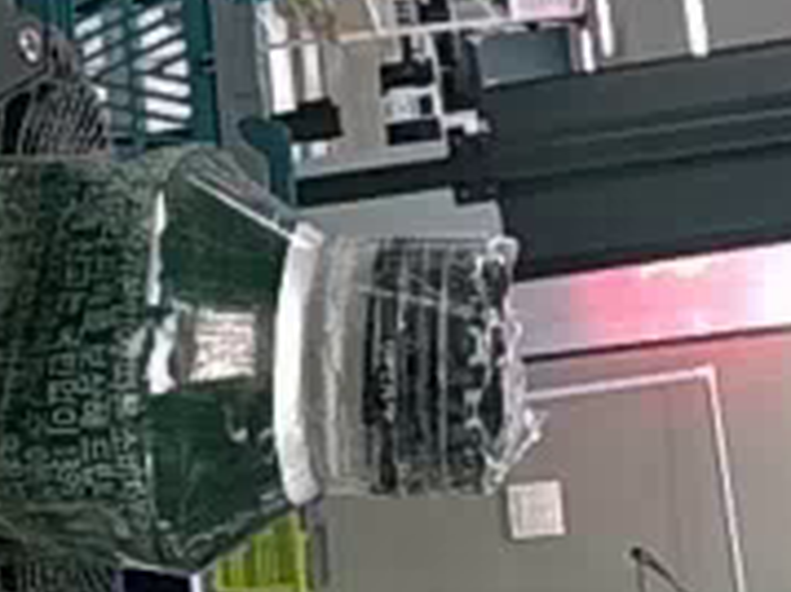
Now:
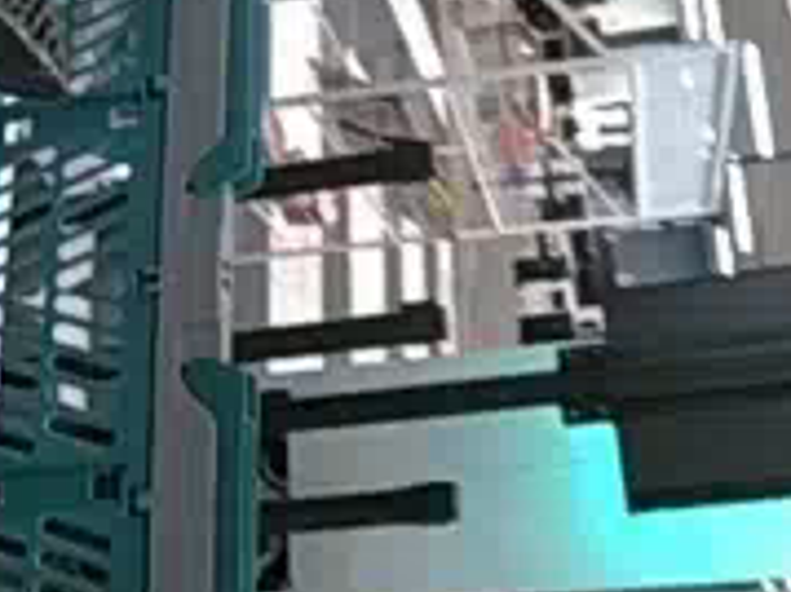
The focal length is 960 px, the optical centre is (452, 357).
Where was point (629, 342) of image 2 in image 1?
[509, 130]
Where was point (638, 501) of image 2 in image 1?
[519, 270]
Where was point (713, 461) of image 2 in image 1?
[582, 233]
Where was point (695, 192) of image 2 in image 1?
out of view
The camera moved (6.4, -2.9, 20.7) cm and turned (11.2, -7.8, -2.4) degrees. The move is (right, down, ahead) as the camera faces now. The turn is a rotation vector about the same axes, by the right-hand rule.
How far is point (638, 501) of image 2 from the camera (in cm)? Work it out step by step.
Same point in image 1: (519, 270)
Lens distortion: small
Without the rotation = (519, 270) rotated by (-11.2, 7.8, 2.4) degrees = (653, 464)
Shift in y = 464 - 501 = -37 px
Pixels from centre = 464 - 357 = 107 px
Depth = (focal length * move down - pixels from centre * move ahead) / shift = (960 * (-2.9) - 107 * 20.7) / (-37) = (-2784 - 2214.9) / (-37) = -4998.9 / (-37) = 135.1 cm
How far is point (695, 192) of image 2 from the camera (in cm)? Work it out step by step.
Same point in image 1: out of view, so can't triangulate
Estimated depth: about 222.9 cm
